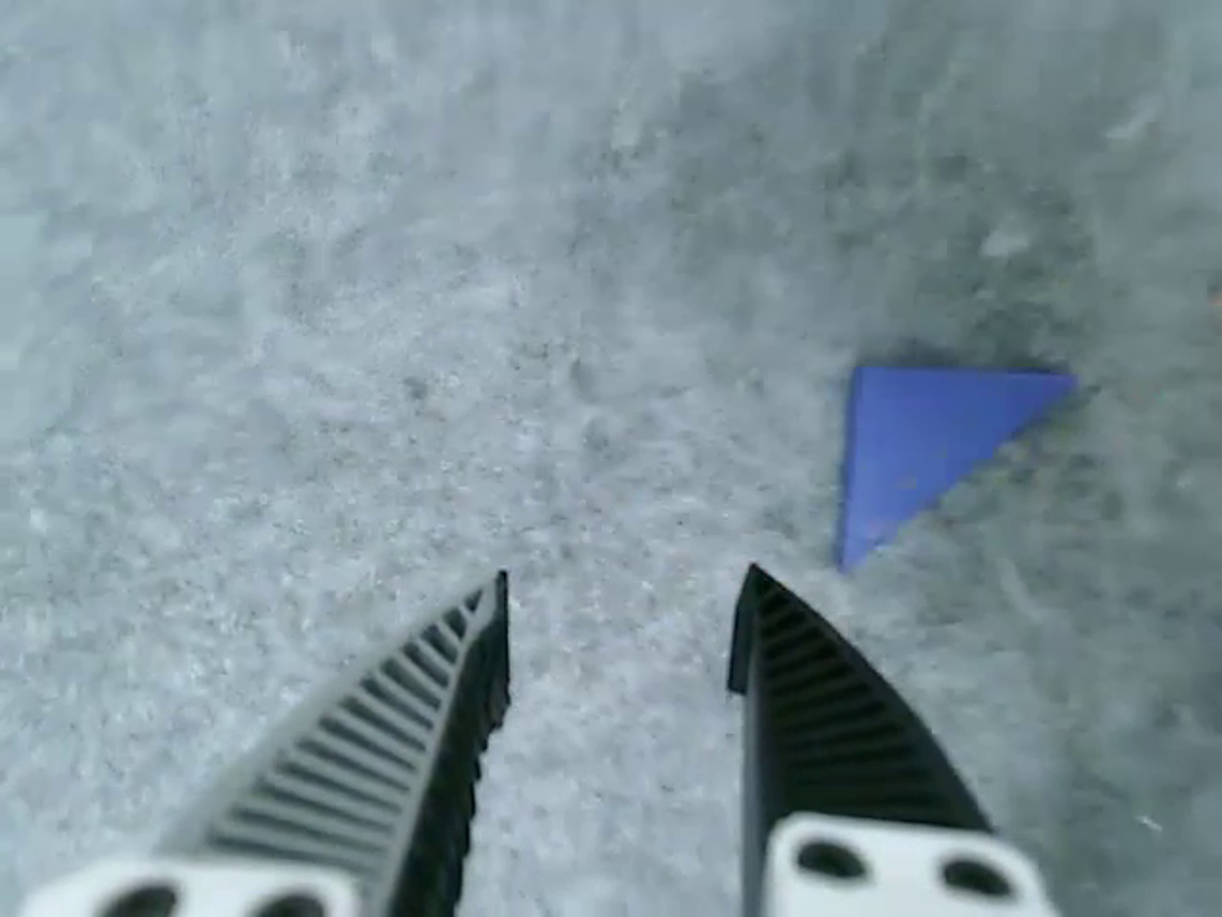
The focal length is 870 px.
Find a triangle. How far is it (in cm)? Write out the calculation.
Location: (927, 449)
Opposite edges: (874, 367), (960, 477)
Span in the image = √((960 − 874)² + (477 − 367)²) = 140 px
Actual span ≈ 3.3 cm
Depth = focal length × actual span / span in the image = 870 × 3.3 / 140 = 20.5 cm
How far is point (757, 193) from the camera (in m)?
0.195
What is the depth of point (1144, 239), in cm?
19.2
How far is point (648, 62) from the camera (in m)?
0.192
